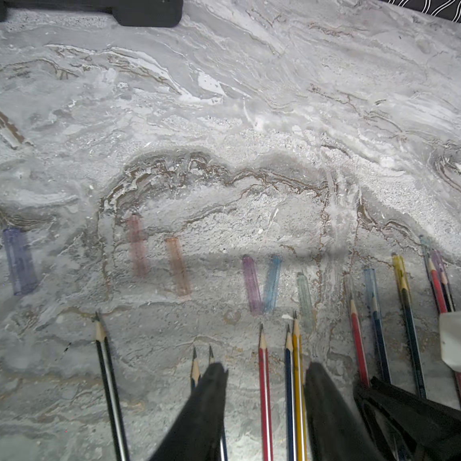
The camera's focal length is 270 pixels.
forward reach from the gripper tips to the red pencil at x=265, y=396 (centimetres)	6.8
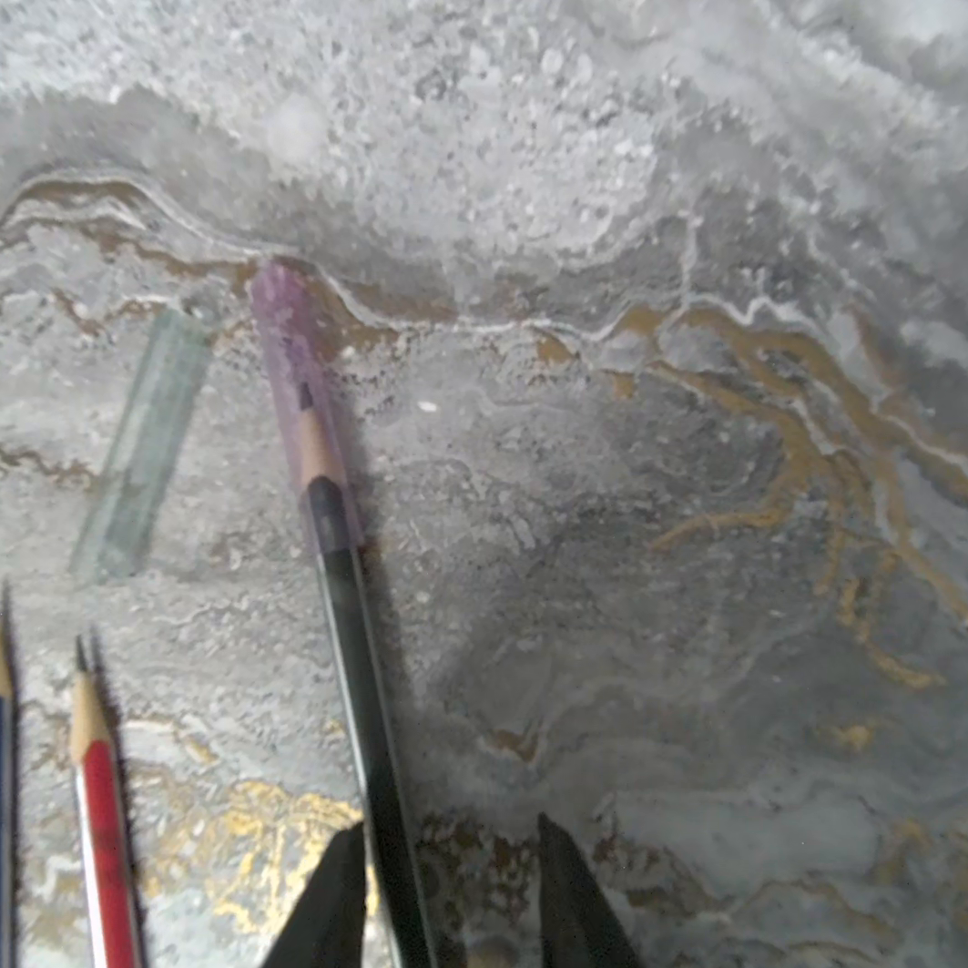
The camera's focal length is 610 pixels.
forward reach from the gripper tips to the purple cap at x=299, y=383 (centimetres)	4.6
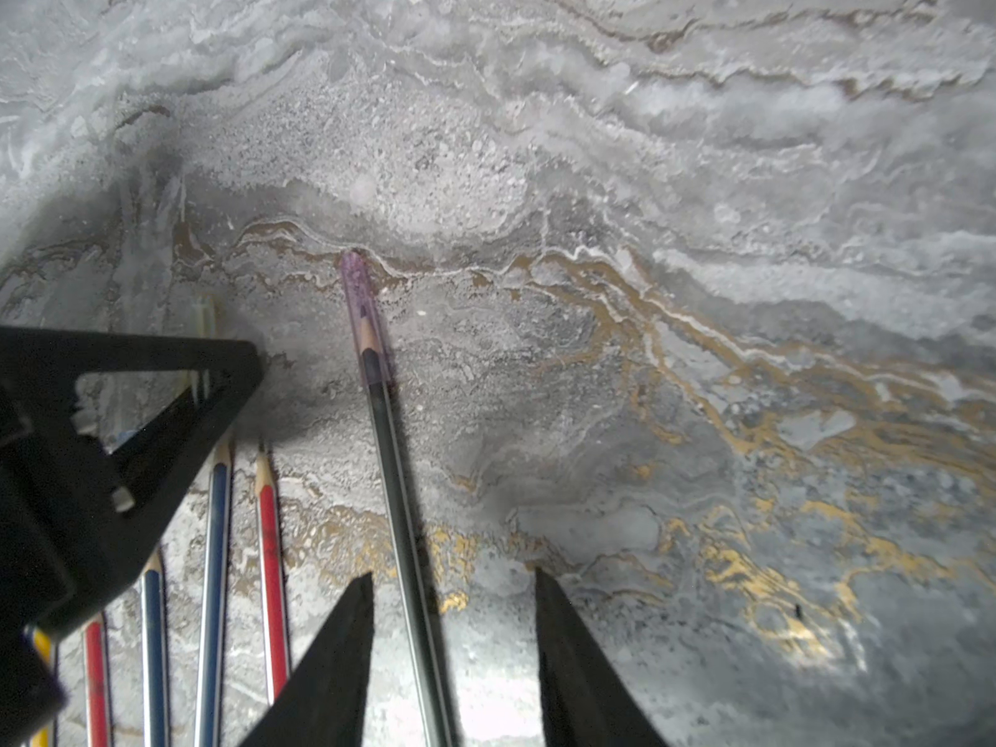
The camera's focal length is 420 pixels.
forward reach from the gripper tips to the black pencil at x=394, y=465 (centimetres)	4.9
